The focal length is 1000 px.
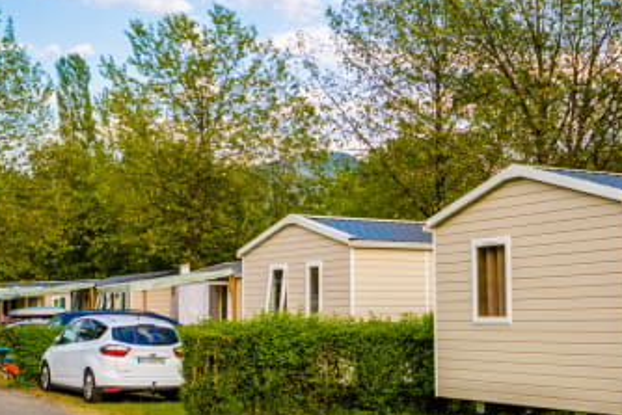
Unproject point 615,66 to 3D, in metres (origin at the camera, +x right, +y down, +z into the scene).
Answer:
(7.22, -3.35, 23.34)

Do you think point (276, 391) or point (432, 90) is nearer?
point (276, 391)

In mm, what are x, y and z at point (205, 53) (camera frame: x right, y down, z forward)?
(-3145, -4666, 30485)

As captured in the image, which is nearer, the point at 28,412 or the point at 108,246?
the point at 28,412

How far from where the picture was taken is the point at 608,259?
1106 centimetres

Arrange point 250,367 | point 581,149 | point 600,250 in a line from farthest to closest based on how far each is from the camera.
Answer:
point 581,149
point 250,367
point 600,250

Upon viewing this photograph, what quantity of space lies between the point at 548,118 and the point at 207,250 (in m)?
13.2

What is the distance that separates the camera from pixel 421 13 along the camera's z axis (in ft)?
79.6

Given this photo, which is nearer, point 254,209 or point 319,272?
point 319,272

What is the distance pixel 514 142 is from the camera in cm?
2388

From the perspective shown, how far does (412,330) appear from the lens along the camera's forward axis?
15089 mm

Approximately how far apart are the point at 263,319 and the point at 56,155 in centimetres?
2641

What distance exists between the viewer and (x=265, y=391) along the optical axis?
14013 mm

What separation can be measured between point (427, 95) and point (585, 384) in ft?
47.6

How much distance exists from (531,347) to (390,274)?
648 centimetres

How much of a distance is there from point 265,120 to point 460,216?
1794 cm

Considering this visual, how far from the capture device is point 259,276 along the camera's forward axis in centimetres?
2128

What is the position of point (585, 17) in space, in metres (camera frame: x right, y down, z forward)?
(6.45, -4.45, 23.14)

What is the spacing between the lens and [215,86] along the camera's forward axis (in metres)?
30.8

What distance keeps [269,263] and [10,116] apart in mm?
16871

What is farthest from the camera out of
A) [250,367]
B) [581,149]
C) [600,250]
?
[581,149]

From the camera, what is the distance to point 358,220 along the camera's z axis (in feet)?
66.8

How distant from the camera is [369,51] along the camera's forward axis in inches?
987
